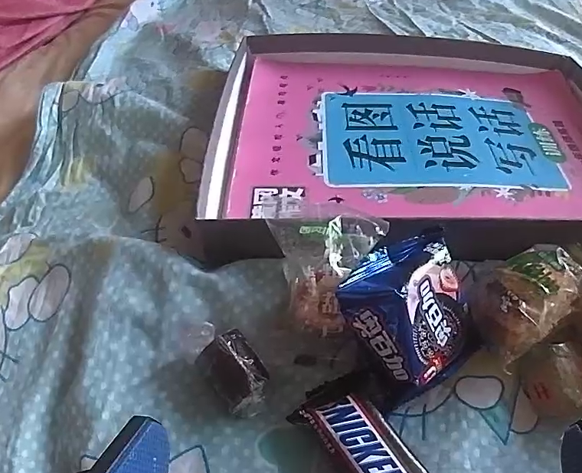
Estimate the distance from the camera to the point at (542, 119).
[1] 34 cm [2] 59 cm
1
Estimate the distance from the camera to the point at (168, 261).
[1] 23 cm [2] 98 cm [3] 11 cm [4] 47 cm
1
Estimate the distance from the camera to the point at (21, 123).
[1] 81 cm [2] 17 cm [3] 38 cm [4] 175 cm
3
Estimate the distance from the camera to the point at (92, 22).
[1] 27 cm [2] 56 cm [3] 13 cm
2
